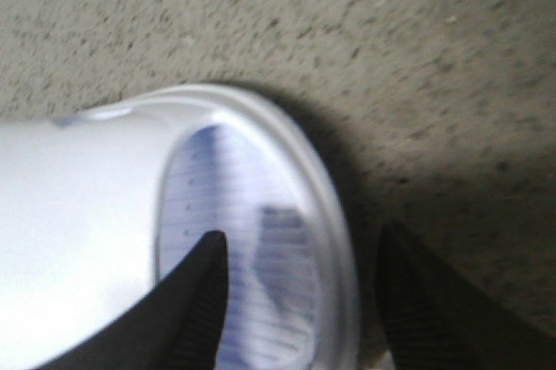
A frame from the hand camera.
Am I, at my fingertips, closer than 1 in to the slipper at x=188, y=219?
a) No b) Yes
a) No
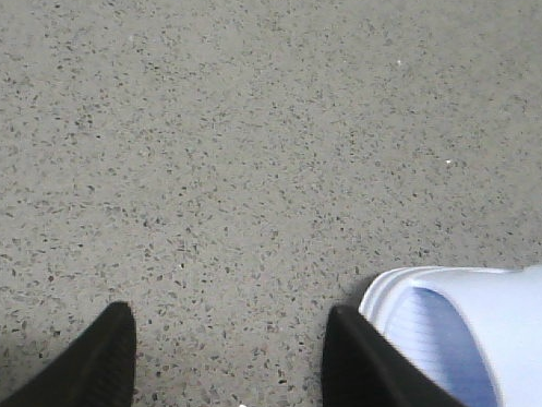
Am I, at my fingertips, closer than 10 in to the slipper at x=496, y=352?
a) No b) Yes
b) Yes
